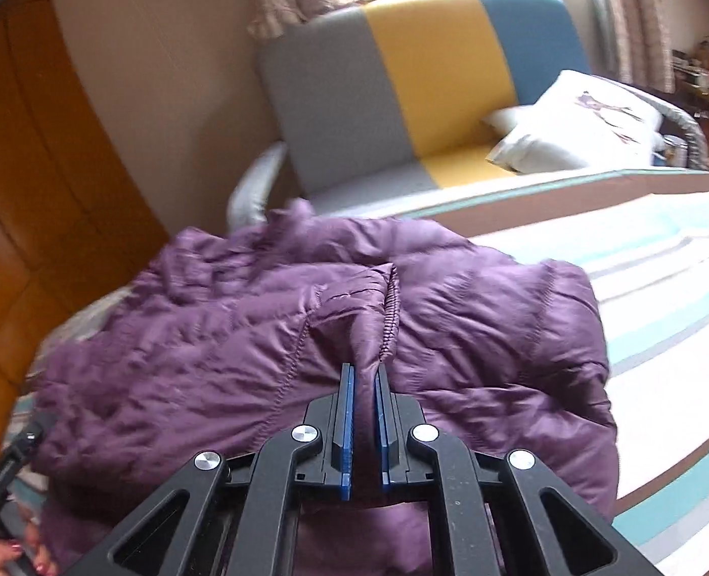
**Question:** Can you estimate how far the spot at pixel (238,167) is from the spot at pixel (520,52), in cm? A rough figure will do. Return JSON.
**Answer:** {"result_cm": 121}

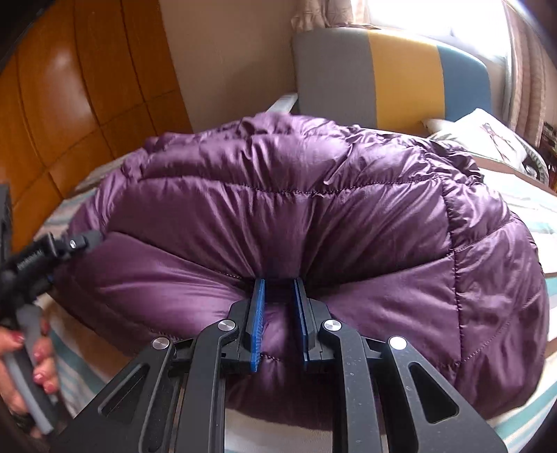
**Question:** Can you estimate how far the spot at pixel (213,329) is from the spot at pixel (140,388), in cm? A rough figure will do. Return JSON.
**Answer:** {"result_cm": 4}

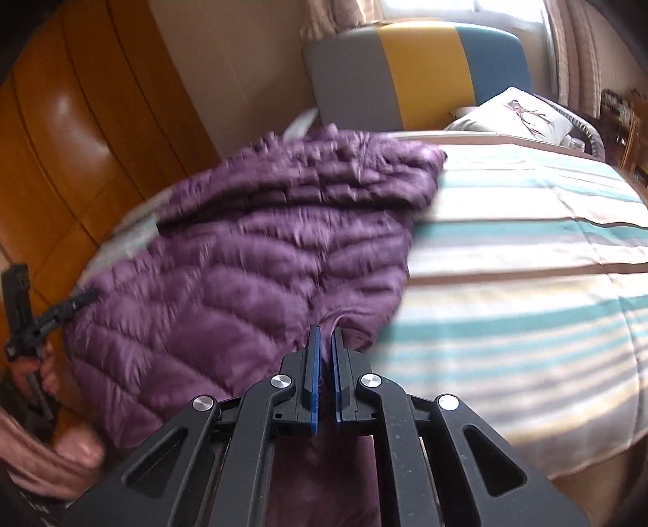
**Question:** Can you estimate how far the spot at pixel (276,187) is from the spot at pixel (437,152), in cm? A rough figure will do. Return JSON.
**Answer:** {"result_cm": 23}

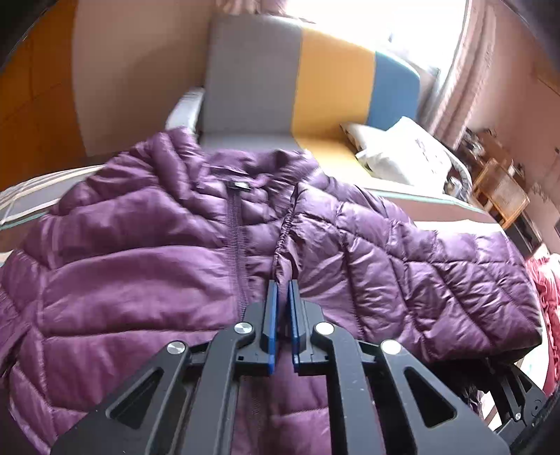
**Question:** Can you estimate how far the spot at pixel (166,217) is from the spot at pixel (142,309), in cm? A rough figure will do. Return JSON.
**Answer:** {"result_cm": 7}

